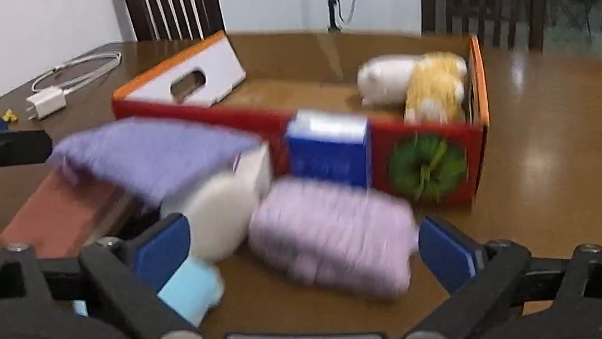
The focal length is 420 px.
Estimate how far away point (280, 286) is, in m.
0.244
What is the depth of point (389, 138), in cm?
27.4
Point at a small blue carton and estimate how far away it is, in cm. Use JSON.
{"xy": [327, 152], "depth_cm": 26.3}
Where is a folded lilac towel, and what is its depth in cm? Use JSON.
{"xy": [333, 236], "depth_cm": 23.5}
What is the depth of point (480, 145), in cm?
26.0
